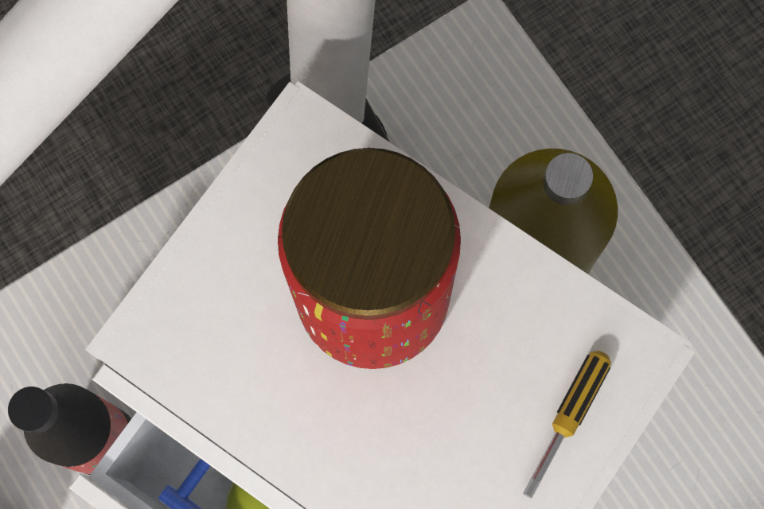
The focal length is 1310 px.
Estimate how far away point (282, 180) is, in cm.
78.3
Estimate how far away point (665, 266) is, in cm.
114.0
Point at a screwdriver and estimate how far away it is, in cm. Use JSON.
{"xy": [572, 410], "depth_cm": 73.6}
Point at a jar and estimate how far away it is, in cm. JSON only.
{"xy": [370, 256], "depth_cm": 61.6}
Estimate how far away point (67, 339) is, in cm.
112.9
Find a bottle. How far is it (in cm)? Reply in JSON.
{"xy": [67, 424], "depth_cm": 92.6}
